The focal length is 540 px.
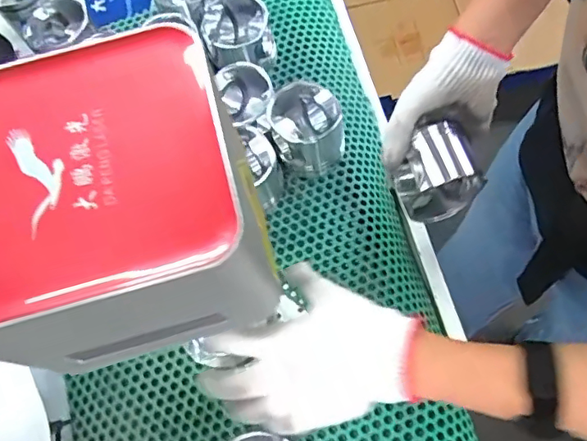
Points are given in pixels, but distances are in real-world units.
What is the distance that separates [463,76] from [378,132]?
223mm

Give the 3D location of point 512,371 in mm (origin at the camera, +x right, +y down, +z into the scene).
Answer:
(145, 100, 347)

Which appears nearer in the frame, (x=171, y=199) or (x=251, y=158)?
(x=171, y=199)

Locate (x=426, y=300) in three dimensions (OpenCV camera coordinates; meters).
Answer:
(0.148, 0.089, 0.588)

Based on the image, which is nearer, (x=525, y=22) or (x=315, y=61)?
(x=525, y=22)

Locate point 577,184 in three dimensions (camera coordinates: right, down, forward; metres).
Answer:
(0.194, -0.025, 0.358)

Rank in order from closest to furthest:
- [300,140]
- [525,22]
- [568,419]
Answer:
[568,419] < [525,22] < [300,140]

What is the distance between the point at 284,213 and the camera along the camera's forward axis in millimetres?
606

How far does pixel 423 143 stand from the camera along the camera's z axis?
1.590 ft

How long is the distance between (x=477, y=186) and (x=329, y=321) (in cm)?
19.5

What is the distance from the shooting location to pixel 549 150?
433mm

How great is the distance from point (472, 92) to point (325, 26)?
0.30m

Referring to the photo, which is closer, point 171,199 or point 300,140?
point 171,199

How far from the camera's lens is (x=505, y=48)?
0.47 metres

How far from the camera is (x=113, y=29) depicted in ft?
2.46

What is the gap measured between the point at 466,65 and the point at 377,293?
0.24 meters

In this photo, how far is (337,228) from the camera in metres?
0.59

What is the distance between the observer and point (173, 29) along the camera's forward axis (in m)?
0.21

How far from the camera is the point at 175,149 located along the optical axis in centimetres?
20.2

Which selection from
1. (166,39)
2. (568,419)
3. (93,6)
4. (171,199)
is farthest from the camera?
(93,6)

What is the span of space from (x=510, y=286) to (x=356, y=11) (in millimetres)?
987

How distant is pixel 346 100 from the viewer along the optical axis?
66.9 centimetres

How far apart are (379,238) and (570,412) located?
29.0 cm
